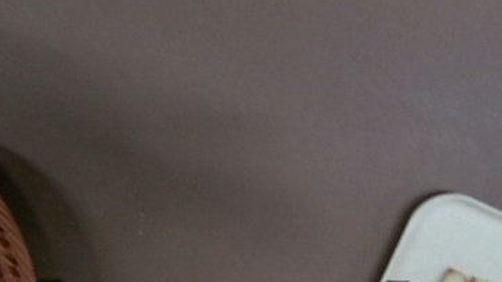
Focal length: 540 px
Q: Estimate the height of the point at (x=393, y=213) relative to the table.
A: 0 millimetres
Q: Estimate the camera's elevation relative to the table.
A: 402 millimetres
